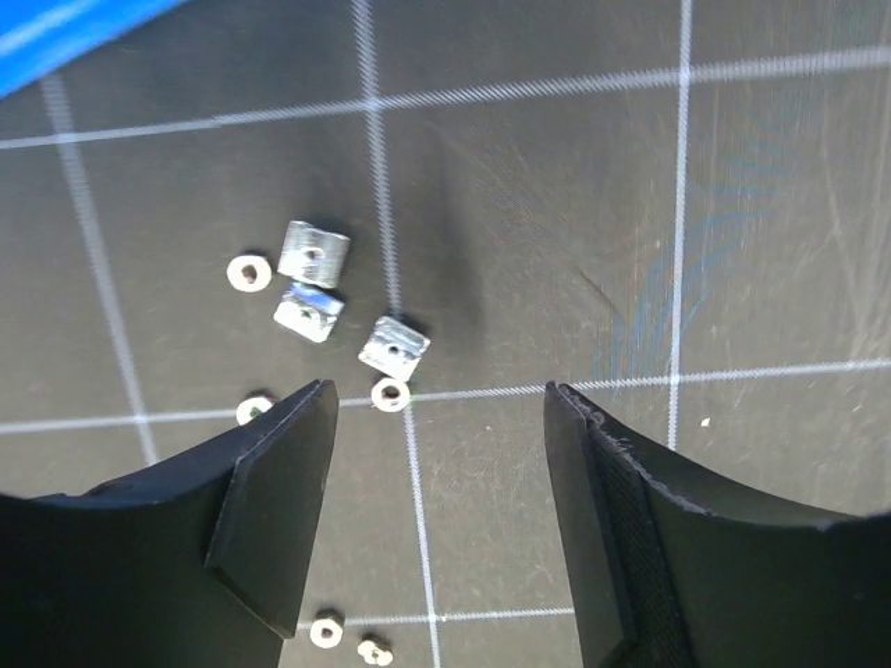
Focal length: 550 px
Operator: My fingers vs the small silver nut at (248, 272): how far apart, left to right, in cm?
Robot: 7.1 to the left
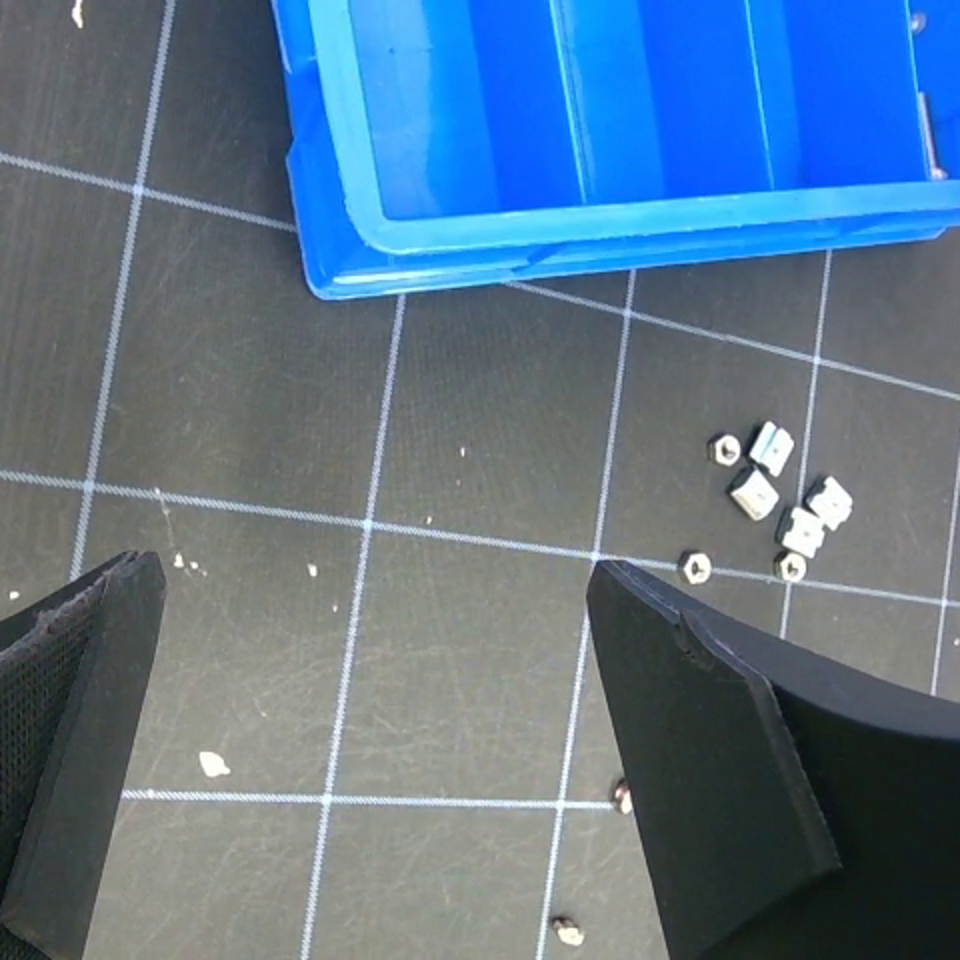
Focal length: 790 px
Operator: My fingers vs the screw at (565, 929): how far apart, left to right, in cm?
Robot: 7.8 to the right
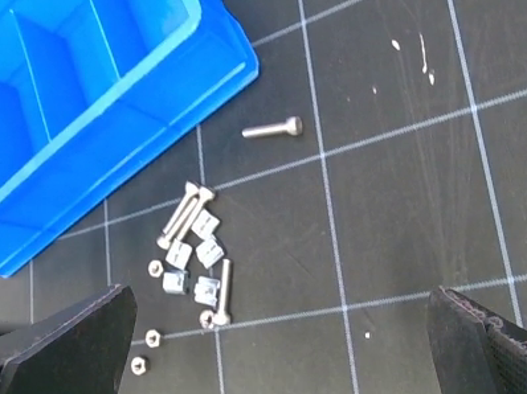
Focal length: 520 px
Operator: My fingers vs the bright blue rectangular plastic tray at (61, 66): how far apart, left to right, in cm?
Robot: 21.3 to the left
